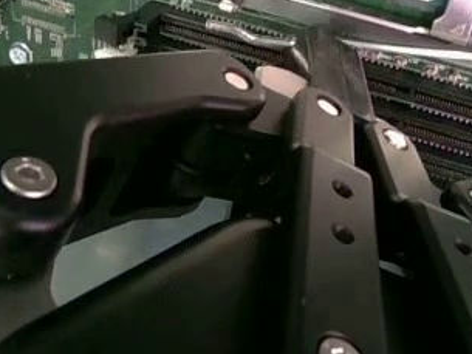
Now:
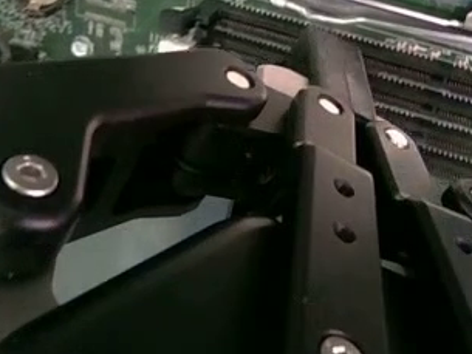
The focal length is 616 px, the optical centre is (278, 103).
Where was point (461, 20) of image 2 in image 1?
[428, 27]
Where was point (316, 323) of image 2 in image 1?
on the gripper
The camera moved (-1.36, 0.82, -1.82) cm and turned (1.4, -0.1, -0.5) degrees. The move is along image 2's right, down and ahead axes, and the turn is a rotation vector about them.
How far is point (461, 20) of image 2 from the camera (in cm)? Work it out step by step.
Same point in image 1: (428, 27)
Lens distortion: small
Without the rotation = (428, 27) rotated by (-1.4, 0.1, 0.5) degrees = (429, 44)
Disparity in x = 429 − 461 = -32 px
Pixels from centre = 429 − 278 = 151 px
Depth = (focal length × move right − pixels from centre × move ahead) / disparity = (616 × (-1.36) − 151 × (-1.82)) / (-32) = (-837.76 − (-274.82)) / (-32) = -562.94 / (-32) = 17.6 cm
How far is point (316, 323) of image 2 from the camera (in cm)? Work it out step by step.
Same point in image 1: it moves with the camera, so can't triangulate
Depth by eye ≈ 6.7 cm
